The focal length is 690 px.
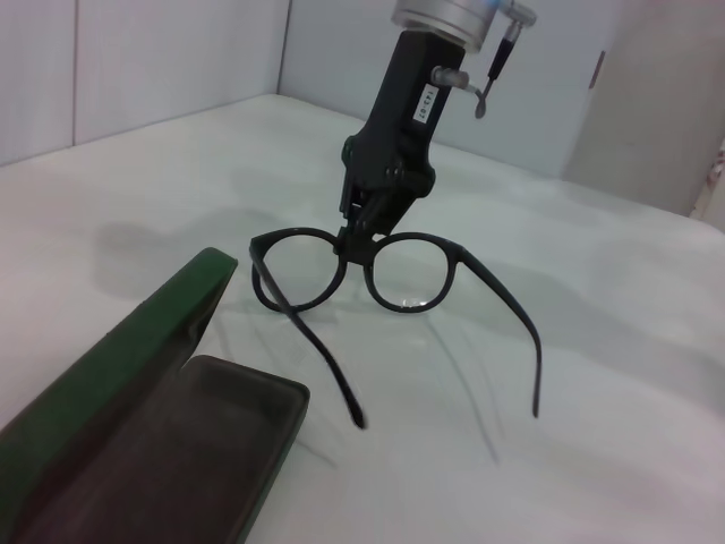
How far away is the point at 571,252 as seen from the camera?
2.075ft

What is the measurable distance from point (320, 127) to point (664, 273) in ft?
1.358

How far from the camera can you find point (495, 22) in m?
0.798

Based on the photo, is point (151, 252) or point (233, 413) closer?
point (233, 413)

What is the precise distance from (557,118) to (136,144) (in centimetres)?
47.7

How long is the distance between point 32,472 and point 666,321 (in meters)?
0.481

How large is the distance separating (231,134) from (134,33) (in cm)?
14.3

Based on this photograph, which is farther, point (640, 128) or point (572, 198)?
point (640, 128)

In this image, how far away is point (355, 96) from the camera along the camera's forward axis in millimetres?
889

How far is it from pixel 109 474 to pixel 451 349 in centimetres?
22.7

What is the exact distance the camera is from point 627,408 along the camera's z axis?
42.0 centimetres

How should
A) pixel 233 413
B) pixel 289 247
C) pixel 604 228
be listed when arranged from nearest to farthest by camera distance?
pixel 233 413 < pixel 289 247 < pixel 604 228

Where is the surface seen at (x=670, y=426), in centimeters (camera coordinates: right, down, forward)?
(18.6, 9.0, 41.2)

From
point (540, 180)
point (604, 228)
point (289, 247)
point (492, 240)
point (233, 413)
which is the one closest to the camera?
point (233, 413)

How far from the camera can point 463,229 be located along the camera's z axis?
0.631 meters

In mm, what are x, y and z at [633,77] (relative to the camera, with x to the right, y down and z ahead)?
(602, -428, 1505)

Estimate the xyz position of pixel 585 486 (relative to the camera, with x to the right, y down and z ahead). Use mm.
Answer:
(115, 106, 348)

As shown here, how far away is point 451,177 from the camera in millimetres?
763

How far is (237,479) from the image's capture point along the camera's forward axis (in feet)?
0.967

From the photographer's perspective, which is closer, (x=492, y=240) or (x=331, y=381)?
(x=331, y=381)

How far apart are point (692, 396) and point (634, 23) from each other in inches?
48.04

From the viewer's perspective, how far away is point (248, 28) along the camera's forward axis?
2.619 feet

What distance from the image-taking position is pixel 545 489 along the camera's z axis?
341 millimetres
